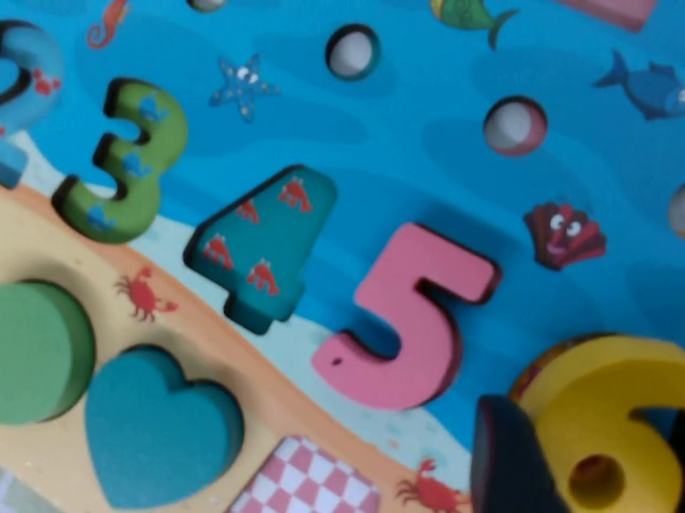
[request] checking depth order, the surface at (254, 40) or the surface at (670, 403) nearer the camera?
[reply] the surface at (670, 403)
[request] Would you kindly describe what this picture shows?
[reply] A colourful sea-themed puzzle board with chunky number and shape pieces is seen up close, with printed sea creatures on a blue and sandy background.
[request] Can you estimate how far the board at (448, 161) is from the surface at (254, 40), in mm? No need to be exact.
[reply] approximately 56 mm
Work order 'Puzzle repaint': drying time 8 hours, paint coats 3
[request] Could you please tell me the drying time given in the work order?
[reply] 8 hours
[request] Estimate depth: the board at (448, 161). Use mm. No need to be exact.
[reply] approximately 144 mm
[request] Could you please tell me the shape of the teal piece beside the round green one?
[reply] A heart
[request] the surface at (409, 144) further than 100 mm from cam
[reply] yes
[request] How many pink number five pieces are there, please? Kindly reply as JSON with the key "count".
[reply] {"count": 1}
